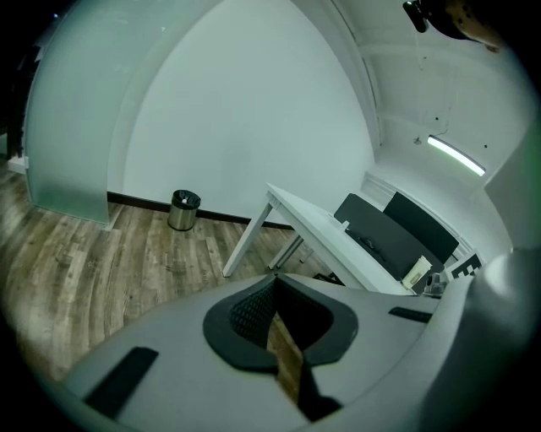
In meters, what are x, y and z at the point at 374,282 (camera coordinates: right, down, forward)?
(0.305, 0.201, 0.292)

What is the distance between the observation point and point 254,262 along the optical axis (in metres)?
1.196

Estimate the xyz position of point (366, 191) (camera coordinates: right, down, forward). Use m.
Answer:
(2.616, -0.638, 3.044)

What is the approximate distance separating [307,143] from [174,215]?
1598 mm

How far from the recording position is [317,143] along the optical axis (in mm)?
1488

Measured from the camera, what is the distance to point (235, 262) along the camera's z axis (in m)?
0.836

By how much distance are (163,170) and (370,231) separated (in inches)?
64.44

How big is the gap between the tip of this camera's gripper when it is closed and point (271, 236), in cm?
173.9

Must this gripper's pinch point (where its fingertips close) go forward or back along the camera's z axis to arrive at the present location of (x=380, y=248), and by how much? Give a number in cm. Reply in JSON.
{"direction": "forward", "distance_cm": 55.6}

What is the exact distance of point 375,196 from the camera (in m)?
2.841

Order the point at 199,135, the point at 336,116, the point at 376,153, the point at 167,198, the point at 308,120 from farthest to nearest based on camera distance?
the point at 376,153
the point at 336,116
the point at 308,120
the point at 167,198
the point at 199,135

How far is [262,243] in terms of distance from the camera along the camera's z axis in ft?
5.120

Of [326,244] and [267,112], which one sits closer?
[326,244]

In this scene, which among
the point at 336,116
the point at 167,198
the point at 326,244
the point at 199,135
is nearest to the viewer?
the point at 326,244

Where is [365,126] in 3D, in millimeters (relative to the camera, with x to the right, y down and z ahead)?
(1762, -1663, 1798)

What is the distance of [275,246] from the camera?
1657 mm

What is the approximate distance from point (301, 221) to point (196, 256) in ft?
2.837

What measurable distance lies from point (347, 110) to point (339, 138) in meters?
0.460

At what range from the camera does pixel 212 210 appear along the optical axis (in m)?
1.323

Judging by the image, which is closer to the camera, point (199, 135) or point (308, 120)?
point (199, 135)

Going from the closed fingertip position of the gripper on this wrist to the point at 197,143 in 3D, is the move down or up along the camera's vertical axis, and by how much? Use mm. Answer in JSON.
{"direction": "up", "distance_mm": 639}

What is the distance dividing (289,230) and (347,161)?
1.708 meters

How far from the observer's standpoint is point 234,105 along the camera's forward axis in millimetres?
830

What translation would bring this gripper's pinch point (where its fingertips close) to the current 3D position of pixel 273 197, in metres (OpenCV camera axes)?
(-0.001, -0.143, 0.526)

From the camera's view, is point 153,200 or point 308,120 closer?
point 153,200

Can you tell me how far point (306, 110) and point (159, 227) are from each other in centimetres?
183.6

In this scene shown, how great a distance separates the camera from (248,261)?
3.840 ft
